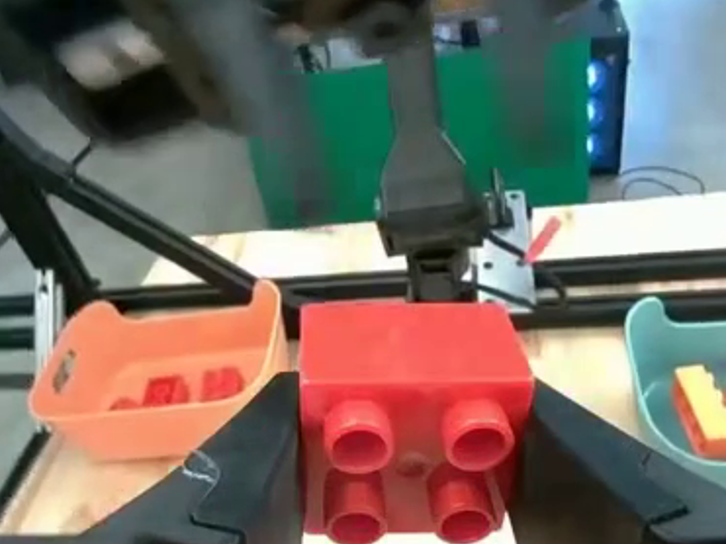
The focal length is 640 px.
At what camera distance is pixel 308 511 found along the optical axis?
0.094 meters

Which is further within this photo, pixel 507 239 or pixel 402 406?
pixel 507 239

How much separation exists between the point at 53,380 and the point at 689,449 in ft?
1.669

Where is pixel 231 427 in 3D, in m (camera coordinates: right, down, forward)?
(-0.017, 0.020, 0.081)

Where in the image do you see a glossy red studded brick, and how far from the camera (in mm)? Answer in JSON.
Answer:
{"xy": [411, 421], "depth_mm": 85}

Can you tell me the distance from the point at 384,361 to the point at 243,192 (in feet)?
8.013

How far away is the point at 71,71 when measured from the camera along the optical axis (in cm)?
16.9

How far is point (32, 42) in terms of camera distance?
0.524 feet

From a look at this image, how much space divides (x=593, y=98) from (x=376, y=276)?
167.9 cm

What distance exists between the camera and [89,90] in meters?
0.175

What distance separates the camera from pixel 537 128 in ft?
0.378

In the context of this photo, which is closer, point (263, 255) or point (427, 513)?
point (427, 513)

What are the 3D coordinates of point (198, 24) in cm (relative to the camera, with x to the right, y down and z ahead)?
(-3.6, -5.3, 13.9)

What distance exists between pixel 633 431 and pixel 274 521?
1.502 ft

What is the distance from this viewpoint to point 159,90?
18.1 centimetres

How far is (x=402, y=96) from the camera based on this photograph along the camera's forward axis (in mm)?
491

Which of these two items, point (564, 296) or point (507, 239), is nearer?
point (564, 296)

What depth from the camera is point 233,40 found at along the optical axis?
132 mm
